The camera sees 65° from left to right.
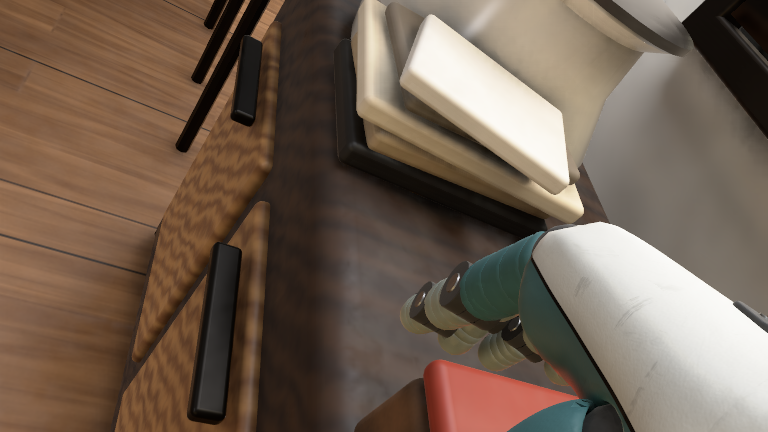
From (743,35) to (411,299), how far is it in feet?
3.301

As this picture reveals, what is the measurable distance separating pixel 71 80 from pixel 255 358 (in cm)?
124.2

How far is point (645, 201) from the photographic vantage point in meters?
1.046

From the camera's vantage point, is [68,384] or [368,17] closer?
[368,17]

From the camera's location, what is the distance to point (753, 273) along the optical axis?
848mm

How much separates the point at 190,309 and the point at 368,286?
0.351 meters

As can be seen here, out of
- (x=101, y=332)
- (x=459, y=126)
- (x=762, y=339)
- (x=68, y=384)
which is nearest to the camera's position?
(x=762, y=339)

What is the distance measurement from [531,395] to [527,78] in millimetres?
380

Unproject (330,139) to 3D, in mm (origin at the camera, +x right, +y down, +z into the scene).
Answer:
(-53, -76, 599)

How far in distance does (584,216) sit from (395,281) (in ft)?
1.315

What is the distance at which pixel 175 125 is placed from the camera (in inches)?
62.56

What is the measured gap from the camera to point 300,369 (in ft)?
1.493

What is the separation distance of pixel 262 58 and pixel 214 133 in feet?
0.632

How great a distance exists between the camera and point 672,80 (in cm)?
108.3

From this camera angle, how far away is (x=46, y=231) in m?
1.198

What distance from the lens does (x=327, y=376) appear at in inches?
16.78

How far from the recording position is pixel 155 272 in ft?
3.456

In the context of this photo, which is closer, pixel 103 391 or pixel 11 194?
pixel 103 391

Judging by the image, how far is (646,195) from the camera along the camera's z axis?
3.438ft

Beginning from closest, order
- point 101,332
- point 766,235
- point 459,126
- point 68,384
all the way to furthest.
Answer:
point 459,126 → point 766,235 → point 68,384 → point 101,332

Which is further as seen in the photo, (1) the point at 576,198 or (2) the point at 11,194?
(2) the point at 11,194

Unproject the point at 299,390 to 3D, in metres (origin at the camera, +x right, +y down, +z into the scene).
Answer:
(-0.062, 0.129, 0.445)

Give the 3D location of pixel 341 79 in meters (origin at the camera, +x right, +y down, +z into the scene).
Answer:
(-0.044, -0.142, 0.628)
